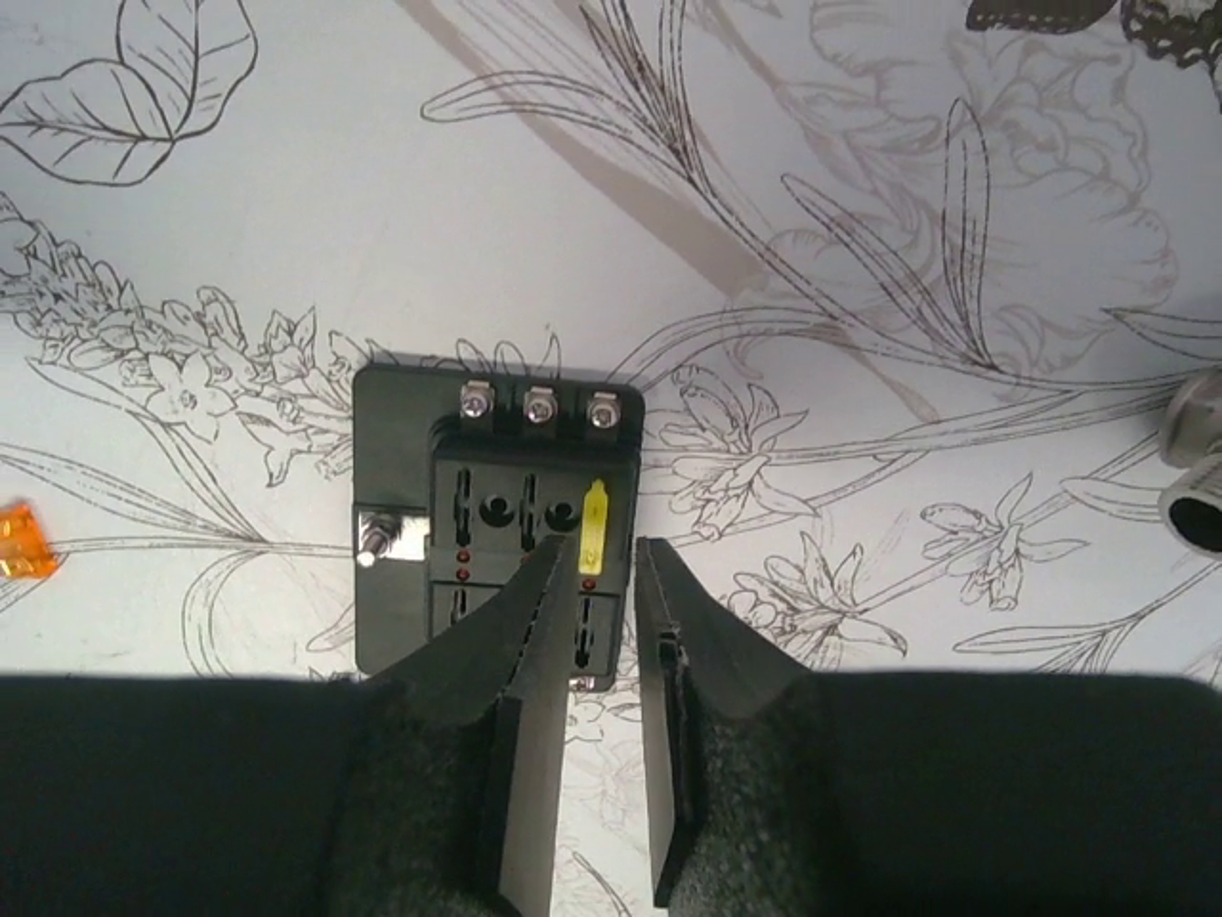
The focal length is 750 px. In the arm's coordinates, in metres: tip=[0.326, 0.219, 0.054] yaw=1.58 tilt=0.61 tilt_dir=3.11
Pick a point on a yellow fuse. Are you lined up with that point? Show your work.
Yellow fuse: pixel (596, 497)
Spot straight below the gripper: (590, 514)
Gap right in the image ≈ 0.001 m
Gap up in the image ≈ 0.003 m
Image right, in the arm's axes = (cos(yaw), sin(yaw)) = (cos(1.58), sin(1.58)) = (-0.009, 1.000)
Image up, in the arm's axes = (-sin(yaw), cos(yaw)) = (-1.000, -0.009)
Move = gap right * image right + gap up * image up = 0.001 * (-0.009, 1.000) + 0.003 * (-1.000, -0.009) = (-0.003, 0.001) m
Target = tip + move = (0.326, 0.219) + (-0.003, 0.001) = (0.323, 0.220) m
Distance to move = sqrt((-0.003)^2 + 0.001^2) = 0.003 m
Lined up (within 0.02 m)? 0.003 < 0.02, so yes
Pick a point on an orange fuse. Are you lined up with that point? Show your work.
Orange fuse: pixel (27, 558)
Spot straight below the gripper: (590, 514)
Gap right in the image ≈ -0.148 m
Gap up in the image ≈ -0.019 m
Image right, in the arm's axes = (cos(yaw), sin(yaw)) = (cos(1.58), sin(1.58)) = (-0.009, 1.000)
Image up, in the arm's axes = (-sin(yaw), cos(yaw)) = (-1.000, -0.009)
Move = gap right * image right + gap up * image up = -0.148 * (-0.009, 1.000) + (-0.019) * (-1.000, -0.009) = (0.020, -0.148) m
Target = tip + move = (0.326, 0.219) + (0.020, -0.148) = (0.346, 0.071) m
Distance to move = sqrt(0.020^2 + (-0.148)^2) = 0.149 m
Lined up (within 0.02 m)? 0.149 >= 0.02, so no
